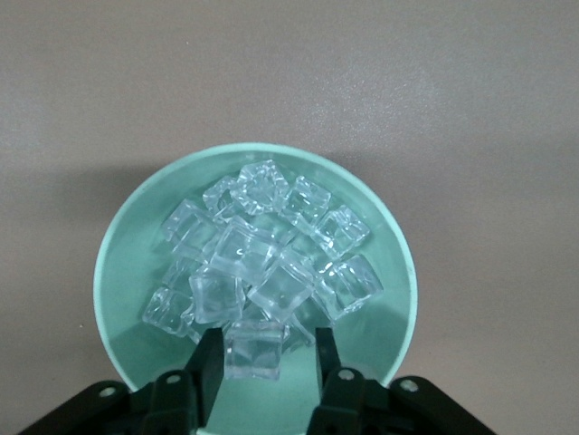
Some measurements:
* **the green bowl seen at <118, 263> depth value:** 15 cm
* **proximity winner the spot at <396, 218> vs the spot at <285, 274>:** the spot at <285, 274>
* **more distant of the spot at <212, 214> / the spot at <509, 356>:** the spot at <509, 356>
